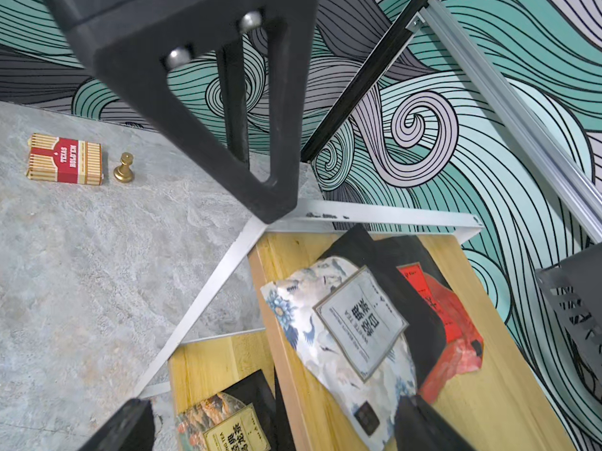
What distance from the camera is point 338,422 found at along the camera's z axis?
140mm

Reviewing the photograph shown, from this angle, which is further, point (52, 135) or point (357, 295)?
point (52, 135)

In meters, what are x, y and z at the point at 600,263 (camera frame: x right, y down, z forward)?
(0.269, 0.033, 0.323)

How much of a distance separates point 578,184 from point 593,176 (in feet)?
0.132

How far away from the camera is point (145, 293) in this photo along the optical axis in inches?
17.37

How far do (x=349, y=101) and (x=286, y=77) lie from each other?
0.708 m

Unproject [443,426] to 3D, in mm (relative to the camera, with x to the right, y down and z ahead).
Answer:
(35, 47, 85)

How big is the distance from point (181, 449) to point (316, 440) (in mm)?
175

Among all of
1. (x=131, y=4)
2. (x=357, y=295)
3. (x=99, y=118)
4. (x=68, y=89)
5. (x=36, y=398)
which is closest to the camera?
(x=131, y=4)

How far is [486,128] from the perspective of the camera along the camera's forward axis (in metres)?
0.561

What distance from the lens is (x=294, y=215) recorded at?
16.6 cm

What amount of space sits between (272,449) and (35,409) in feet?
0.859

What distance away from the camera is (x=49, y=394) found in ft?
1.084

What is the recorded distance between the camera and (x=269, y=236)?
0.176 meters

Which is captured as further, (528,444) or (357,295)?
(528,444)

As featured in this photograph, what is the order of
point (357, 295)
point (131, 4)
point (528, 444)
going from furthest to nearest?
point (528, 444)
point (357, 295)
point (131, 4)

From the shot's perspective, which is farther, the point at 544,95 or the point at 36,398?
the point at 544,95

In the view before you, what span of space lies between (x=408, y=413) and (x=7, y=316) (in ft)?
1.469

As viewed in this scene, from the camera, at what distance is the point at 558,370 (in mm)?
474

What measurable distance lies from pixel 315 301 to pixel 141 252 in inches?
15.76

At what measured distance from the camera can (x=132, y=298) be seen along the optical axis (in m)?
0.429

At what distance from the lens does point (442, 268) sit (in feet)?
0.786

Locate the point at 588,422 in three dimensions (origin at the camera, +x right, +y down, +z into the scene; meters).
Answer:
(0.362, 0.235, 0.448)
